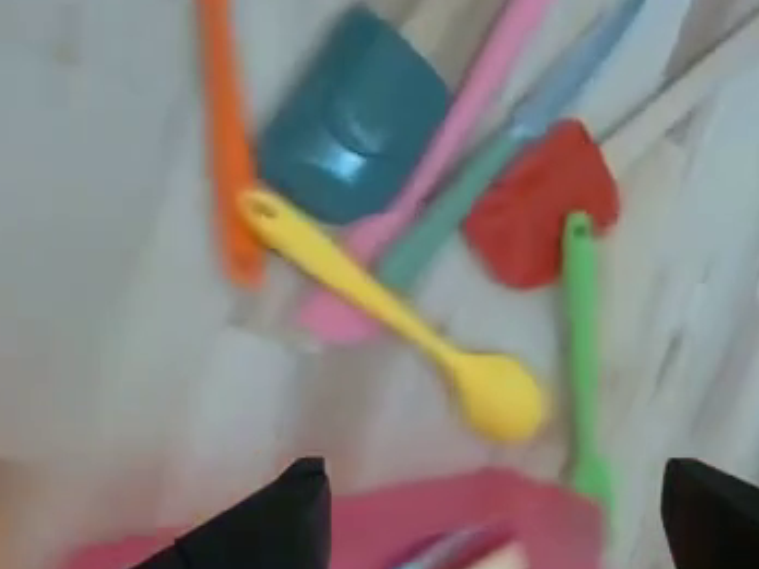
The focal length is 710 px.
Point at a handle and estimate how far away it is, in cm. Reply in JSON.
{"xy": [415, 251], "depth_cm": 33.8}
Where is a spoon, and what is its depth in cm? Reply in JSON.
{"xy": [594, 482], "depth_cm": 41.6}
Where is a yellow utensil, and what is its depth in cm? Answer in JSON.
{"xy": [496, 386], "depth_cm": 36.7}
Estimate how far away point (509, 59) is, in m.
0.337
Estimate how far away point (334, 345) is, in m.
0.331
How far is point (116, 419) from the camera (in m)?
0.295
